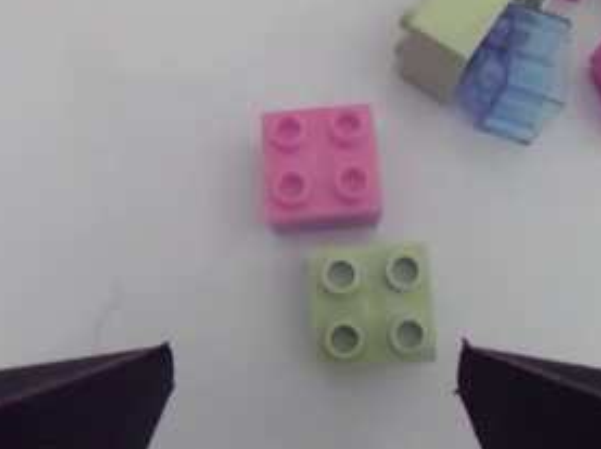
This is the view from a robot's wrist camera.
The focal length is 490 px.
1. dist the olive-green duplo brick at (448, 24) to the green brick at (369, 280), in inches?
My estimate is 2.9 inches.
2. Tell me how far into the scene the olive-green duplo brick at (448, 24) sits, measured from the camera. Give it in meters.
Looks like 0.125 meters.
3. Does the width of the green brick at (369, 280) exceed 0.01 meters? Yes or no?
yes
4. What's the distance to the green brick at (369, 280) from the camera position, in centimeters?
12.7 centimeters from the camera.
